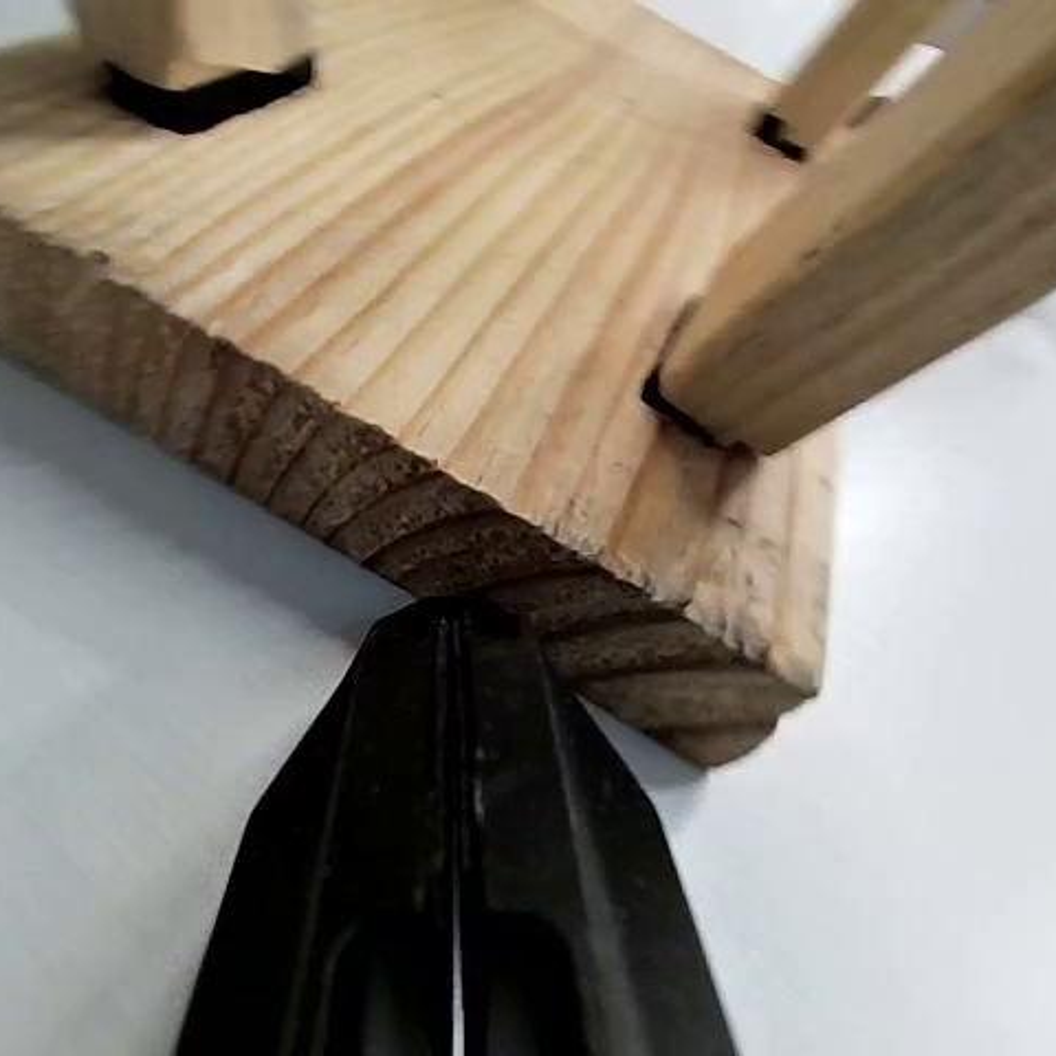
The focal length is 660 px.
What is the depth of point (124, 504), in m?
0.095
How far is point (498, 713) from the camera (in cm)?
6.6
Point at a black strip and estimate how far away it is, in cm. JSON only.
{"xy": [188, 111], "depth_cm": 10.0}
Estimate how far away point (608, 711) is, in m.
0.097
